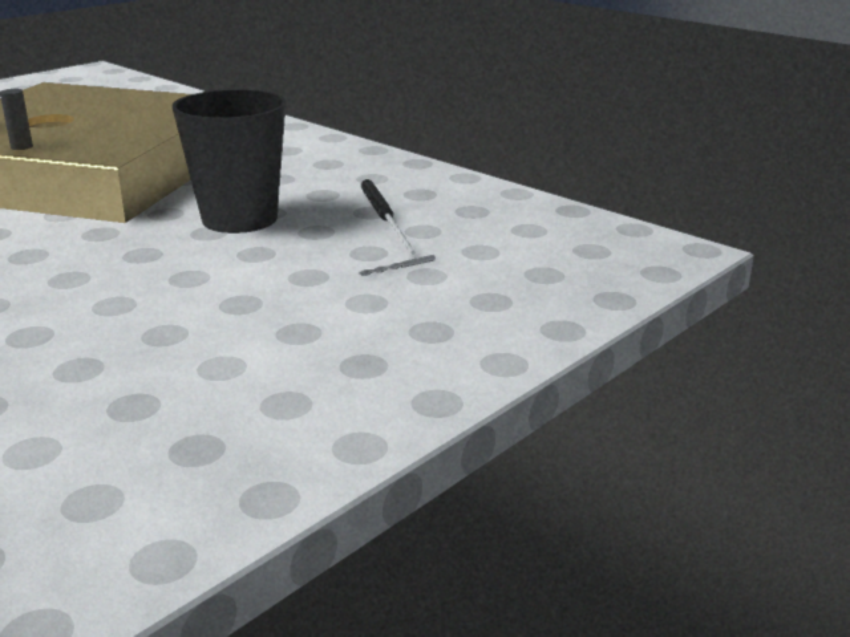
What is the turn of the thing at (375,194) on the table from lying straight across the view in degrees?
74°
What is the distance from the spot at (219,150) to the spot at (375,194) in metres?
0.14 m
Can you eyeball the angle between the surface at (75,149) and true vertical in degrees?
90°
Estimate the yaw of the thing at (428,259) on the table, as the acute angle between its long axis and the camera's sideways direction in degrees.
29°
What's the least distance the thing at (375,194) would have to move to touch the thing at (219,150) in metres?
0.07 m
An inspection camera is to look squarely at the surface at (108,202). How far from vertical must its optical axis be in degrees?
90°
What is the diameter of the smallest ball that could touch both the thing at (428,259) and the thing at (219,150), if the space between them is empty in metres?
0.11 m
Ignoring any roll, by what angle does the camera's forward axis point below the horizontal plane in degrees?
27°
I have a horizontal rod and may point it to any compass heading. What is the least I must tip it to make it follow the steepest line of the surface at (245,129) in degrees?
82°
